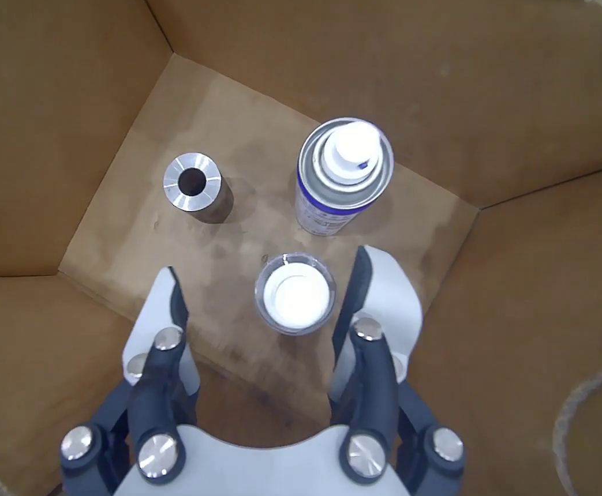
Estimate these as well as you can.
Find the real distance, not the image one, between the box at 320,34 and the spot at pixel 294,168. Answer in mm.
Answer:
approximately 101 mm
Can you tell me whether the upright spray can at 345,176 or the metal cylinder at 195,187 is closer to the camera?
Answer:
the upright spray can
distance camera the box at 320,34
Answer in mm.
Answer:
approximately 149 mm
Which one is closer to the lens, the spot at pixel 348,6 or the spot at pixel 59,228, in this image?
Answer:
the spot at pixel 348,6
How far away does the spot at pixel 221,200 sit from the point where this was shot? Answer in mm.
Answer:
approximately 193 mm
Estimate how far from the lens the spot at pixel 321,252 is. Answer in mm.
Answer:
approximately 232 mm
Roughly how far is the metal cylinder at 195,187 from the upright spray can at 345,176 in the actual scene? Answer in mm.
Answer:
approximately 117 mm
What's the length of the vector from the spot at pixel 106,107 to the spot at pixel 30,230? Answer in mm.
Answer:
approximately 108 mm
